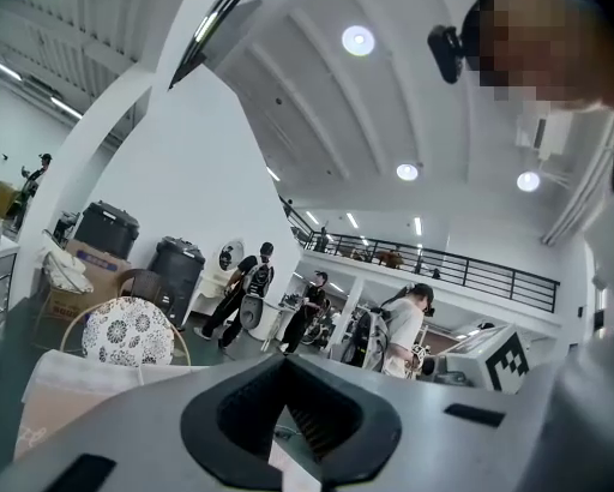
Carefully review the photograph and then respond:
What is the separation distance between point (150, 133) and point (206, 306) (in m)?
2.652

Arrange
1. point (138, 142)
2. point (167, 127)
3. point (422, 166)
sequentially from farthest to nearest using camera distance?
point (422, 166), point (167, 127), point (138, 142)

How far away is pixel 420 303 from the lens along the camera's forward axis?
1.138 metres

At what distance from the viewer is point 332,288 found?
8122mm

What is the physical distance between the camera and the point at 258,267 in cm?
213.3

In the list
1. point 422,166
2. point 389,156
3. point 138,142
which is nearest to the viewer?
point 138,142

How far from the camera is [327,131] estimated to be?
5487 millimetres

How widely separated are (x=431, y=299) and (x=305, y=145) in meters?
6.439

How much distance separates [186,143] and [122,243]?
1.627 m

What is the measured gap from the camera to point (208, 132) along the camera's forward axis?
7.351 feet

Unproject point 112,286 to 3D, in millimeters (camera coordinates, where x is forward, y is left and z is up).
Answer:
(975, 1609, -290)

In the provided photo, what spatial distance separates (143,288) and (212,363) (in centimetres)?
108.8

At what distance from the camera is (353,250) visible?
6.625m

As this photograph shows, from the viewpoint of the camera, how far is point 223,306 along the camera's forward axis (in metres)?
2.083

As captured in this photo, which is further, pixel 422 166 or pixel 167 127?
pixel 422 166

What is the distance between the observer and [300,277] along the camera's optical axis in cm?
762.0

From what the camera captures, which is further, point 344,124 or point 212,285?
point 344,124

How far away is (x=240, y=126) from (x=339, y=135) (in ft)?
12.685

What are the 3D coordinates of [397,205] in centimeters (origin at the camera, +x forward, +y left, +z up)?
(625.2, -320.9, 145.5)

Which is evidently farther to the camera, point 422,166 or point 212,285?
point 422,166

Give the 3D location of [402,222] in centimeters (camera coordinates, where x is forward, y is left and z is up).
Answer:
(709.7, -384.1, 98.9)

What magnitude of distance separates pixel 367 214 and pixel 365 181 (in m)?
1.395

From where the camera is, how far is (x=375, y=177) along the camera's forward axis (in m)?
6.459
